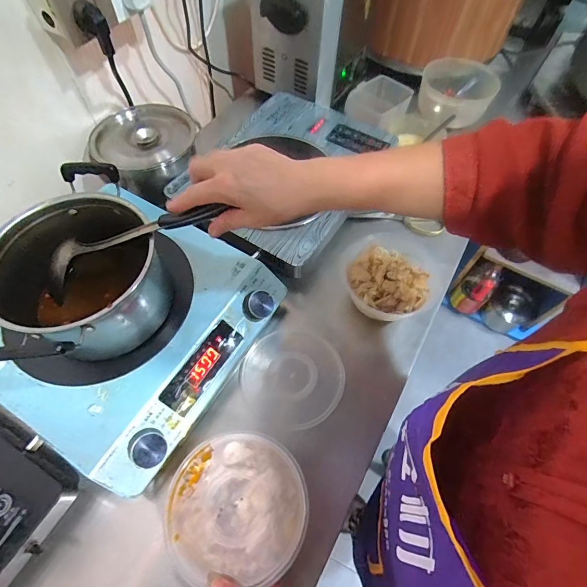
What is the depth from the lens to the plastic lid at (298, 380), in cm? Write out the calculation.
Opposite edges: (238, 380), (345, 380)
Real size parallel to the image plane ≈ 15.2 cm
Size in the image = 345 − 238 = 107 px
Focal length ≈ 350 px
Depth = focal length × real size ÷ size in the image = 350 × 15.2 ÷ 107 = 49.7 cm
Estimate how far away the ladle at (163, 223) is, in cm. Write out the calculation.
Opposite edges: (53, 299), (224, 204)
Real size parallel to the image plane ≈ 22.5 cm
Size in the image = √((224 − 53)² + (299 − 204)²) = 196 px
Depth = focal length × real size ÷ size in the image = 350 × 22.5 ÷ 196 = 40.2 cm
